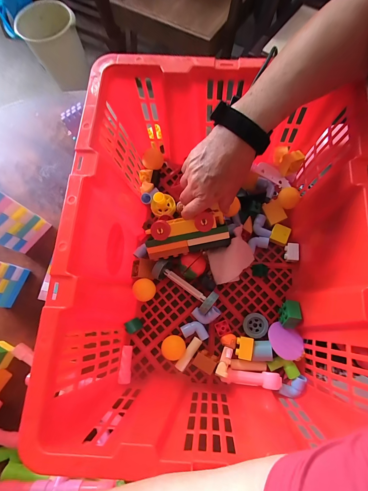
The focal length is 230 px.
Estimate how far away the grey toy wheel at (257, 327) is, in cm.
37.1
